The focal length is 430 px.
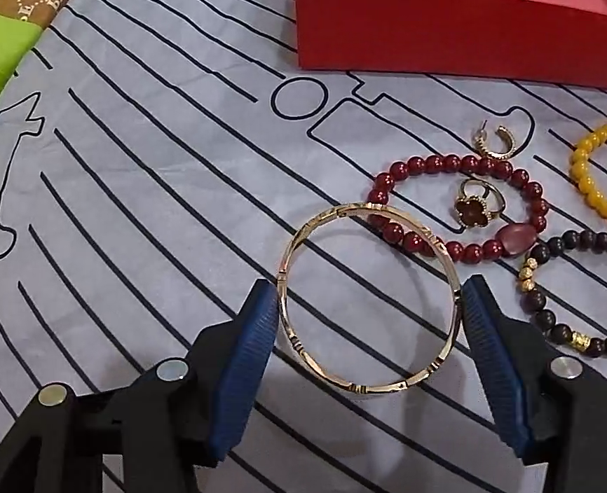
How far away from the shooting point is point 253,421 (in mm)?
130

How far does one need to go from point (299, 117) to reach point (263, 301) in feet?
0.319

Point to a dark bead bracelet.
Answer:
(598, 239)

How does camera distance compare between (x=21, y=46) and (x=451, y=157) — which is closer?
(x=451, y=157)

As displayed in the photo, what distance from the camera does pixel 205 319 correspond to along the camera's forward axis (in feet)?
0.473

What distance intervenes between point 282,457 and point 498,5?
185mm

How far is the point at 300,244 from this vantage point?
15.5 centimetres

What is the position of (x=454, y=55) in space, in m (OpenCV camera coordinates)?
(0.067, -0.085, 0.171)

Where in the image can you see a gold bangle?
(366, 384)

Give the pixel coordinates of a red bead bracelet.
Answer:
(437, 164)

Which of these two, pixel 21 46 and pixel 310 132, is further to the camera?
pixel 21 46

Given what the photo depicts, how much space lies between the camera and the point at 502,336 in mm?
86

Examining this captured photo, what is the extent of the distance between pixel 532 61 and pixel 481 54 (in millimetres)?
27

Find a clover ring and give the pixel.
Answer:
[475,206]

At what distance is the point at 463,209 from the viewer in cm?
15.1

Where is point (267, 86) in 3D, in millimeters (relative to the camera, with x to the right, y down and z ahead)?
(-18, -72, 186)

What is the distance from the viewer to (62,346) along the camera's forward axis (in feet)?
0.456

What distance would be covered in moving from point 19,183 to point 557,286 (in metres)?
0.232

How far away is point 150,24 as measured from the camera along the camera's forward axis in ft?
0.685

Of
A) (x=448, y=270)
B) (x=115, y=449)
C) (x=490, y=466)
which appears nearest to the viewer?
(x=115, y=449)

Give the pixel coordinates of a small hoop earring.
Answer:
(500,143)

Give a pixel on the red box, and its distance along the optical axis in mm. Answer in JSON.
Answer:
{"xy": [507, 48], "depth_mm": 163}

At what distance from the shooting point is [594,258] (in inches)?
5.72
